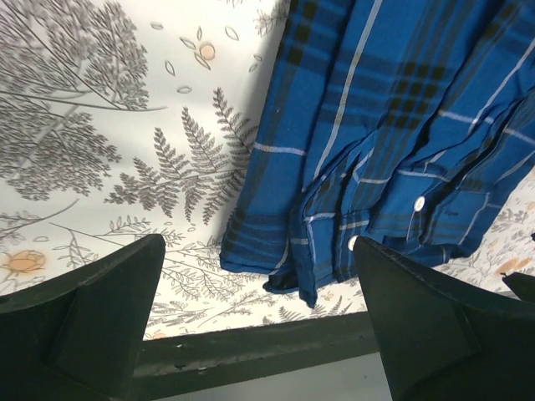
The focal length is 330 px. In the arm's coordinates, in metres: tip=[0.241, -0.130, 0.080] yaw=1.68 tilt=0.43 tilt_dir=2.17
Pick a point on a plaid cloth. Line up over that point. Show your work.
Plaid cloth: at (420, 113)
Where the gripper would land: (217, 169)
Error right in the image: about 0.124 m
Error up in the image: about 0.027 m
Image right, in the arm's axes = (cos(yaw), sin(yaw)) = (cos(1.68), sin(1.68)) = (-0.109, 0.994)
Image up, in the arm's axes = (-sin(yaw), cos(yaw)) = (-0.994, -0.109)
Move = error right * image right + error up * image up = 0.124 * (-0.109, 0.994) + 0.027 * (-0.994, -0.109) = (-0.040, 0.120) m
Goal = tip + move = (0.241, -0.130) + (-0.040, 0.120) = (0.201, -0.010) m
Length of the move = sqrt((-0.040)^2 + 0.120^2) = 0.126 m
Lined up before the move (within 0.02 m)? 0.126 >= 0.02, so no
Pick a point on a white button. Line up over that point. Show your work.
White button: at (420, 200)
Where the gripper would land: (217, 169)
Error right in the image: about 0.157 m
Error up in the image: about -0.054 m
Image right, in the arm's axes = (cos(yaw), sin(yaw)) = (cos(1.68), sin(1.68)) = (-0.109, 0.994)
Image up, in the arm's axes = (-sin(yaw), cos(yaw)) = (-0.994, -0.109)
Move = error right * image right + error up * image up = 0.157 * (-0.109, 0.994) + (-0.054) * (-0.994, -0.109) = (0.037, 0.162) m
Goal = tip + move = (0.241, -0.130) + (0.037, 0.162) = (0.278, 0.032) m
Length of the move = sqrt(0.037^2 + 0.162^2) = 0.166 m
Lined up before the move (within 0.02 m)? 0.166 >= 0.02, so no
